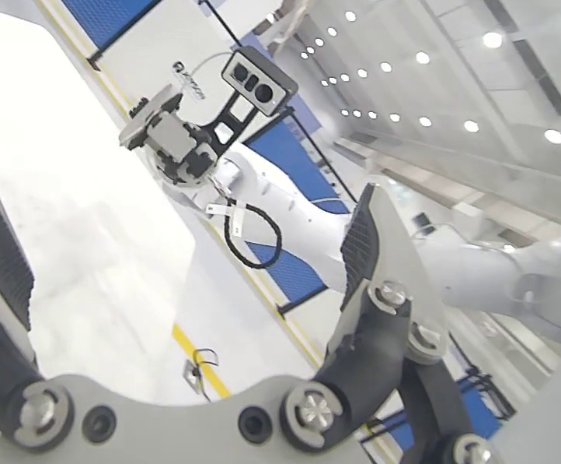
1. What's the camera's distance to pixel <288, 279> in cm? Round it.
The camera is separated from pixel <288, 279> by 364 cm.
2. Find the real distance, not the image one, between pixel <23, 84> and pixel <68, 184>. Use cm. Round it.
Going straight from pixel <23, 84> to pixel <68, 184> covers 18 cm.
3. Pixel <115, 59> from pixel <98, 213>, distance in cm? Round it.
The vector from pixel <115, 59> to pixel <98, 213> has a length of 297 cm.
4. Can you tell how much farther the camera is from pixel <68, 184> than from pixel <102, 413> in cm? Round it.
Relative to the camera, pixel <68, 184> is deeper than pixel <102, 413> by 40 cm.
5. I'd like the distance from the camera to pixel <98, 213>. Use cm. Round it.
Looking through the camera, pixel <98, 213> is about 50 cm away.
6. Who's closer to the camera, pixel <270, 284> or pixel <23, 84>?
When pixel <270, 284> and pixel <23, 84> are compared by distance to the camera, the closer is pixel <23, 84>.
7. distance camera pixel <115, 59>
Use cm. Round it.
Pixel <115, 59> appears at a camera distance of 283 cm.
